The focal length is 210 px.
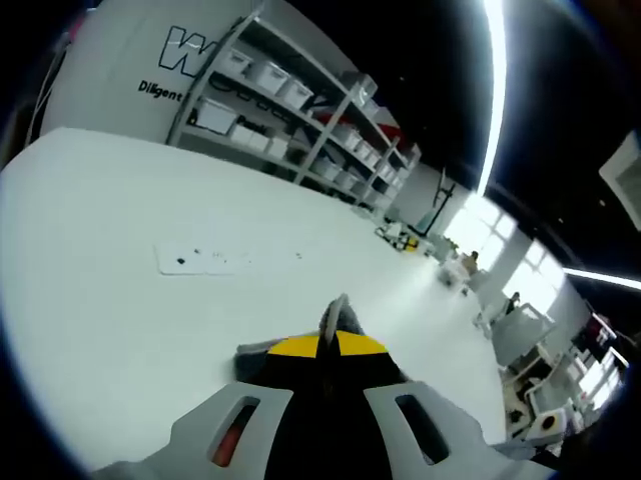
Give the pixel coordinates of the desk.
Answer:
(120,250)

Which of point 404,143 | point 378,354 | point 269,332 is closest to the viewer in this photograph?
point 378,354

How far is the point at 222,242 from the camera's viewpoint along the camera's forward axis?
309mm

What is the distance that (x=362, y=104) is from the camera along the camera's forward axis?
8.864ft

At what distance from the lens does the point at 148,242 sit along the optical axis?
204 millimetres

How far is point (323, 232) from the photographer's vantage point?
0.634m

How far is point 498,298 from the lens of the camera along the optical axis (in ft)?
13.191

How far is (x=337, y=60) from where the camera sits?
2.502 m

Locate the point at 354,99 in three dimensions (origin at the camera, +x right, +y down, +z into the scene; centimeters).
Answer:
(42.9, -201.2, 256.7)

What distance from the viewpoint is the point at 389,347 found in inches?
11.75

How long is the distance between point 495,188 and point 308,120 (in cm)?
476.0

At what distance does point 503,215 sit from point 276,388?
6.464m

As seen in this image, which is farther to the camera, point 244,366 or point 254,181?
point 254,181

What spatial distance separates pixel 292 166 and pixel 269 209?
2.246 m

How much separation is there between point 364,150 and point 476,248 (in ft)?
13.192

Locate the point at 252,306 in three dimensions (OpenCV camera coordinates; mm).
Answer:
(-85, 81, 235)

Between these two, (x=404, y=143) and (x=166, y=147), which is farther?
(x=404, y=143)

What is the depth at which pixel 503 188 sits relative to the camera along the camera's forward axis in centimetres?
374.2
